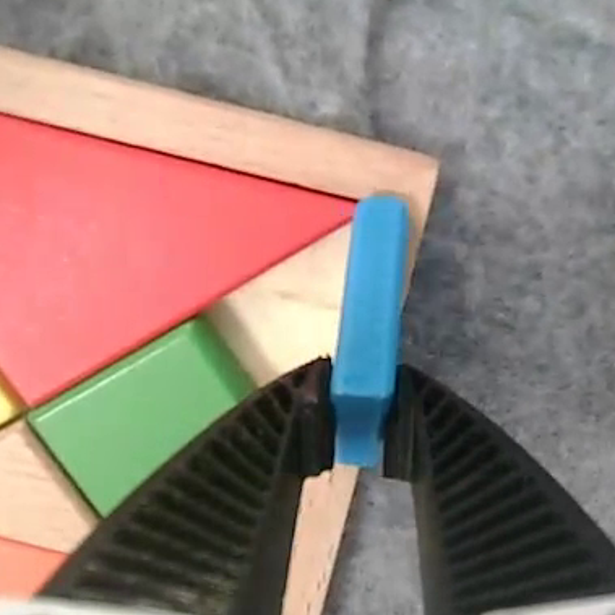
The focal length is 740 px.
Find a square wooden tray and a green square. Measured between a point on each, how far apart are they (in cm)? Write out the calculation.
Square wooden tray: at (185, 120), depth ≈ 12.1 cm
Green square: at (137, 416), depth ≈ 13.5 cm
Difference across the image ≈ 5.3 cm
Depth difference = 13.5 − 12.1 = 1.4 cm
Total distance = √(difference across the image² + depth difference²) = √(5.3² + 1.4²) = 5.5 cm
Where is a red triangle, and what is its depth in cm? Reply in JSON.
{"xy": [86, 227], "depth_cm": 12.6}
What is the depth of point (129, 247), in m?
0.127
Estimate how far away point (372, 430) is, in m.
0.121
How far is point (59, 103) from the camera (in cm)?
12.1
